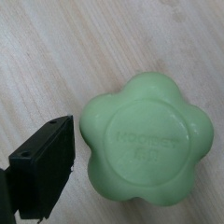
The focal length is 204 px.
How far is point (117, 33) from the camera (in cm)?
12.4
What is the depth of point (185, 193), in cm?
9.4
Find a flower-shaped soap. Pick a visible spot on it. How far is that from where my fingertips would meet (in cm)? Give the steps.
Where the fingertips would meet: at (146, 123), depth ≈ 11.2 cm
Flower-shaped soap: at (147, 138), depth ≈ 9.0 cm
Forward = object depth - fingertip depth = 9.0 - 11.2 = -2.2 cm
Right of the fingertips ≈ -0.1 cm
Down from the fingertips ≈ 0.5 cm
Distance = √(forward² + right² + down²) = √((-2.2)² + (-0.1)² + 0.5²) = 2.3 cm
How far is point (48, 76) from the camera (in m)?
0.12
